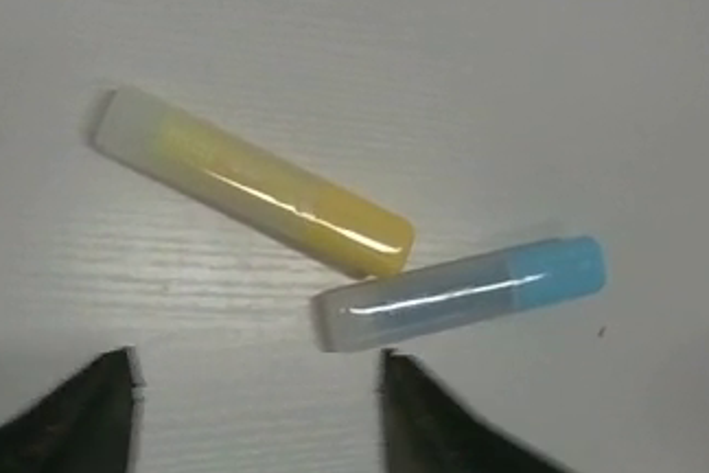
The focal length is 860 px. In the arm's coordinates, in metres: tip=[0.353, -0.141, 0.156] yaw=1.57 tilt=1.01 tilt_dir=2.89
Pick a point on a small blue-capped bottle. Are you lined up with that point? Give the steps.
Small blue-capped bottle: at (526, 277)
Spot straight below the gripper: (108, 358)
Error right in the picture ≈ 0.155 m
Error up in the picture ≈ 0.028 m
Picture right, in the arm's axes = (cos(yaw), sin(yaw)) = (cos(1.57), sin(1.57)) = (0.001, 1.000)
Picture up, in the arm's axes = (-sin(yaw), cos(yaw)) = (-1.000, 0.001)
Move = error right · picture right + error up · picture up = 0.155 · (0.001, 1.000) + 0.028 · (-1.000, 0.001) = (-0.028, 0.155) m
Goal = tip + move = (0.353, -0.141) + (-0.028, 0.155) = (0.325, 0.014) m
Length of the move = √((-0.028)² + 0.155²) = 0.158 m
Lined up (within 0.02 m)? 0.158 ≥ 0.02, so no
